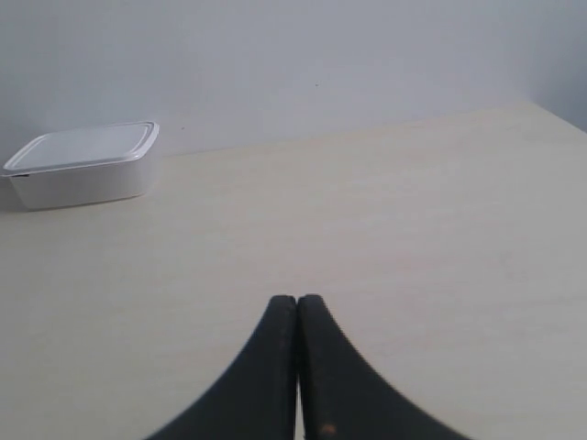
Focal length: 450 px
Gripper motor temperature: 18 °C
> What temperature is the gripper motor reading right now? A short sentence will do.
The gripper motor is reading 18 °C.
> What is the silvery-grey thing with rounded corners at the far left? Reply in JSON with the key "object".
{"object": "container"}
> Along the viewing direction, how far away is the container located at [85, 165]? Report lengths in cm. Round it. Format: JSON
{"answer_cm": 57}
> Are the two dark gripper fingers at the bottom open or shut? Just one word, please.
Shut
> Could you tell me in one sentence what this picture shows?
A dark gripper points out over a mostly bare, pale wooden surface, with a grey rectangular container near the far left edge and a plain grey wall behind.
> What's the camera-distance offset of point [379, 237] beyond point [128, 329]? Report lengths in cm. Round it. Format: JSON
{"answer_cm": 7}
